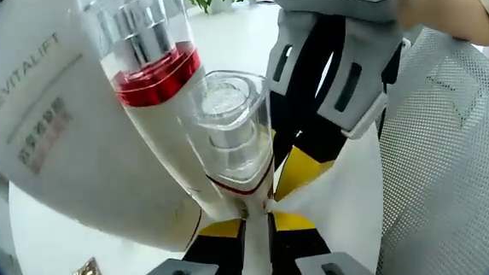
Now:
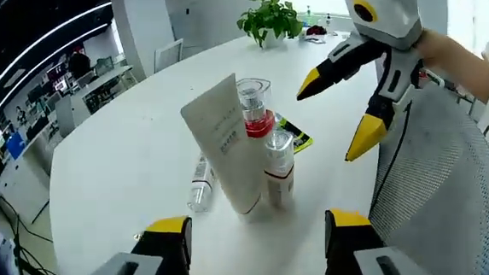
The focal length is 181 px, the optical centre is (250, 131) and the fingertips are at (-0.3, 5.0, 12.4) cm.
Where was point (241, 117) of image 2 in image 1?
[81, 58]
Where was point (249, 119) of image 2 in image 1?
[133, 68]
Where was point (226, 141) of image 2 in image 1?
[34, 130]
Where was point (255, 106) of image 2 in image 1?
[140, 28]
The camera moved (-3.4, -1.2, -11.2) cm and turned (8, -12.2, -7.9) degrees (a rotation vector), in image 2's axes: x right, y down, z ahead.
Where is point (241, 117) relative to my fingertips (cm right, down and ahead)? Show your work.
Match in image 1: (81, 58)
Lens distortion: too large to triangulate
Depth by eye ≈ 15.9 cm
Right of the camera = (x − centre x) × depth / focal length = (241 − 250) × 15.9 / 181 = -0.8 cm
Down from the camera = (y − centre y) × depth / focal length = (117 − 131) × 15.9 / 181 = -1.2 cm
Offset = (right, down, depth) − fingertips = (-0.8, -1.2, 15.9) − (-0.3, 5.0, 12.4) = (-0.5, -6.2, 3.5) cm
Between the fingers? no
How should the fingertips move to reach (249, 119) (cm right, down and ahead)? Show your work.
Match in image 1: (133, 68)
Lens distortion: too large to triangulate
Depth by eye ≈ 18.0 cm
Right of the camera = (x − centre x) × depth / focal length = (249 − 250) × 18.0 / 181 = -0.1 cm
Down from the camera = (y − centre y) × depth / focal length = (119 − 131) × 18.0 / 181 = -1.2 cm
Offset = (right, down, depth) − fingertips = (-0.1, -1.2, 18.0) − (-0.3, 5.0, 12.4) = (0.2, -6.2, 5.6) cm
Between the fingers? no
